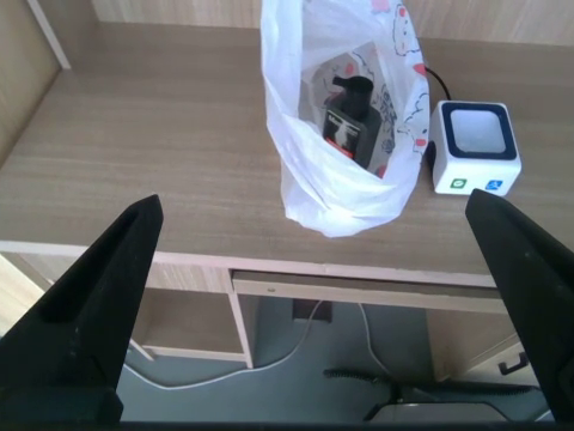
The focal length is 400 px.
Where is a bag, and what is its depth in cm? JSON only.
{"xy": [341, 37], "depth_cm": 53.6}
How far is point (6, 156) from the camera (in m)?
0.55
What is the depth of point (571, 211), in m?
0.48
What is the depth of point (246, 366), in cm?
102.4
